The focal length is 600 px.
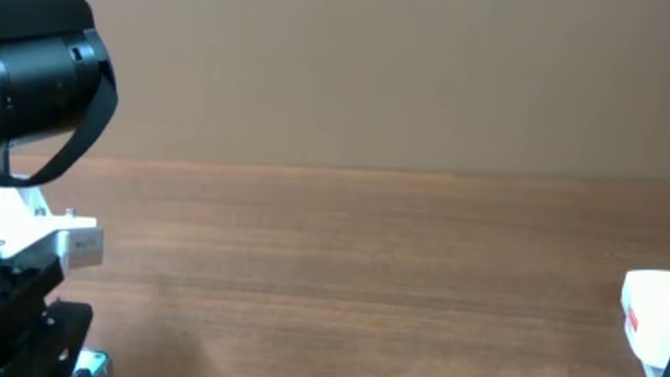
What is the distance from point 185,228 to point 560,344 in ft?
1.09

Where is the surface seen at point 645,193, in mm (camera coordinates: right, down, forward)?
(310, 5, 572)

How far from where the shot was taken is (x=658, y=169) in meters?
0.59

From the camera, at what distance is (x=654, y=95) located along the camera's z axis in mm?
564

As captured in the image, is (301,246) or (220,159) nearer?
(301,246)

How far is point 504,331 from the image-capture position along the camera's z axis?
39.4 cm

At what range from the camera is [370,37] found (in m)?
0.59

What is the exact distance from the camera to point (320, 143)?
0.66 meters

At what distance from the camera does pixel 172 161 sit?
69.1 cm

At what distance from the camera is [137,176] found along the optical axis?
25.85 inches

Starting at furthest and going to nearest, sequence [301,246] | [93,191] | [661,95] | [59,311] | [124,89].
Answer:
[124,89] → [93,191] → [661,95] → [301,246] → [59,311]

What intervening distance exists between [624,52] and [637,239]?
18.5 centimetres

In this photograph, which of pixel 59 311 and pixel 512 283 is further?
pixel 512 283

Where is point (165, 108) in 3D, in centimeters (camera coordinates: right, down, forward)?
(-18.3, -8.8, 67.1)

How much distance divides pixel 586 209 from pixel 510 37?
0.591 feet

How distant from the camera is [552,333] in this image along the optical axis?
39.0 cm

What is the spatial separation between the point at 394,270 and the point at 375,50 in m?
0.24

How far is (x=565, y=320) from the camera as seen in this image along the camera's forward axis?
40.1 cm

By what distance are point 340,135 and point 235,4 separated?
16.9 centimetres

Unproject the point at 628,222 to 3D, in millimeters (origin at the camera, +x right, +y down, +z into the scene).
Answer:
(265, 31, 519)

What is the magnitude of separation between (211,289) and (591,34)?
41.5 centimetres

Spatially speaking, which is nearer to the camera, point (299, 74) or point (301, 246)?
point (301, 246)

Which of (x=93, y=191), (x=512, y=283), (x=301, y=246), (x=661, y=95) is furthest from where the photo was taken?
(x=93, y=191)
